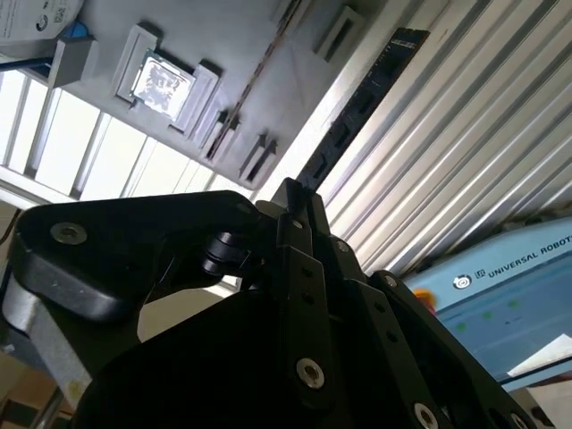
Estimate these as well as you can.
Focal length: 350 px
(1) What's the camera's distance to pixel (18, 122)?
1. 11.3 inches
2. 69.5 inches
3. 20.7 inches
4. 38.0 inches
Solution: 1.
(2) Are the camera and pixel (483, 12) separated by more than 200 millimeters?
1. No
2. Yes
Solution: 2.
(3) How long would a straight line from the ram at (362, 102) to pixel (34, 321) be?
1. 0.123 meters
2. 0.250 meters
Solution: 1.
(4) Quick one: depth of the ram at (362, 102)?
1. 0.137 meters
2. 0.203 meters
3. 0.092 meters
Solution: 1.
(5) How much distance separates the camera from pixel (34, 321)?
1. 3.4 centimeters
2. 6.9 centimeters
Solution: 2.
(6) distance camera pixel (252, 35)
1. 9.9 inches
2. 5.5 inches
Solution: 1.
